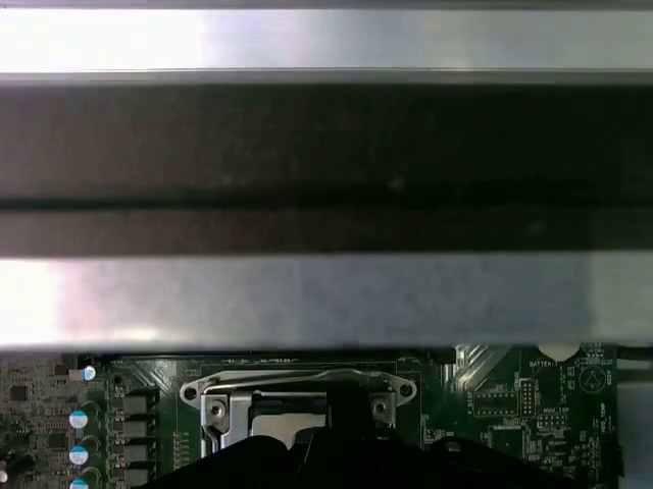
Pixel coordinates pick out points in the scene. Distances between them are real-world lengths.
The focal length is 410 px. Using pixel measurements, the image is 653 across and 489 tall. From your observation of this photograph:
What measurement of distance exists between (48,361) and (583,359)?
236mm

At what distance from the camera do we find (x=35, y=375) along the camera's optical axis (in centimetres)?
17.4

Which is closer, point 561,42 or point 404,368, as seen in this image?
point 404,368

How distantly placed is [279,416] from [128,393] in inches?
2.60

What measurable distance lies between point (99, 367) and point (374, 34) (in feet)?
0.667

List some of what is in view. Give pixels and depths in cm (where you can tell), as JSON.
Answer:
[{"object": "case wall", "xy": [327, 164]}, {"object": "cover", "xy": [297, 391], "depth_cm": 17.3}]

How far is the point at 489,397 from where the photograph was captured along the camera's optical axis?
179mm

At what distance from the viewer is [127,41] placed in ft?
0.660

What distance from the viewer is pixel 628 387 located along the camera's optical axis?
0.195 m

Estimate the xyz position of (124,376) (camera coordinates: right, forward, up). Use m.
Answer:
(-0.087, 0.175, -0.056)

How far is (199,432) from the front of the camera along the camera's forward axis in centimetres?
17.5

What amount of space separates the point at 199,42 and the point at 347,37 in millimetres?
75

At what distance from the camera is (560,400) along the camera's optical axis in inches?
7.07

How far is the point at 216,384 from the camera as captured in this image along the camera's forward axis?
0.568 ft

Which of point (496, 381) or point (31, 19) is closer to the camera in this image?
point (496, 381)

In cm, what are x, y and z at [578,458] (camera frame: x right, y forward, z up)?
(11.4, 17.9, -9.4)

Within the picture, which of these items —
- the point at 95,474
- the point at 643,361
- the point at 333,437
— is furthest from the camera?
the point at 643,361

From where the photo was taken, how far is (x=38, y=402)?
0.572 feet
